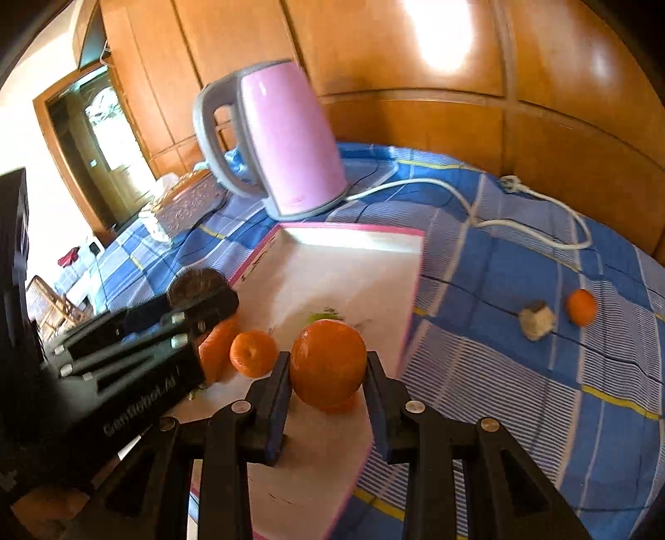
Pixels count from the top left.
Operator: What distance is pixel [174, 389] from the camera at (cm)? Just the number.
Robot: 7.2
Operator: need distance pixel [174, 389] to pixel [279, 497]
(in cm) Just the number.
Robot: 13.3
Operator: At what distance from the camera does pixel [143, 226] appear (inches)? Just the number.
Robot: 25.1
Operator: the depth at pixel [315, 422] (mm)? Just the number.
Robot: 175
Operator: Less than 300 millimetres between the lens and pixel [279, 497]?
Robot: yep
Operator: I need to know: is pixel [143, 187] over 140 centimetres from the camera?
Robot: yep
